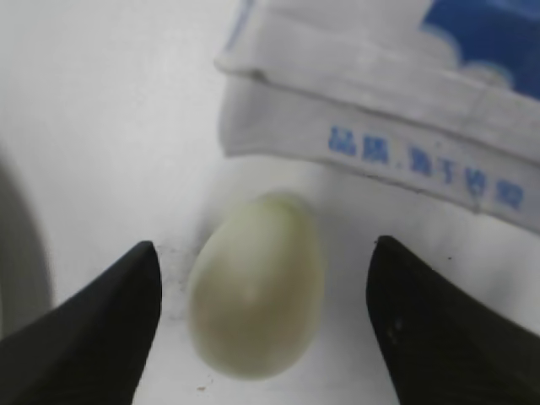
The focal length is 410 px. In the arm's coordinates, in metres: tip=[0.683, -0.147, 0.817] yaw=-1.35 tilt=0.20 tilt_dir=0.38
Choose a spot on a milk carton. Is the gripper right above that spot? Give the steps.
Milk carton: at (396, 109)
Where the gripper would land: (268, 249)
Gap right in the image ≈ 0.042 m
Gap up in the image ≈ 0.046 m
Image right, in the arm's axes = (cos(yaw), sin(yaw)) = (cos(-1.35), sin(-1.35)) = (0.219, -0.976)
Image up, in the arm's axes = (-sin(yaw), cos(yaw)) = (0.976, 0.219)
Move = gap right × image right + gap up × image up = 0.042 × (0.219, -0.976) + 0.046 × (0.976, 0.219) = (0.054, -0.031) m
Goal = tip + move = (0.683, -0.147) + (0.054, -0.031) = (0.737, -0.178) m
Length of the move = √(0.054² + (-0.031)²) = 0.062 m
Lined up (within 0.02 m)? 0.062 ≥ 0.02, so no
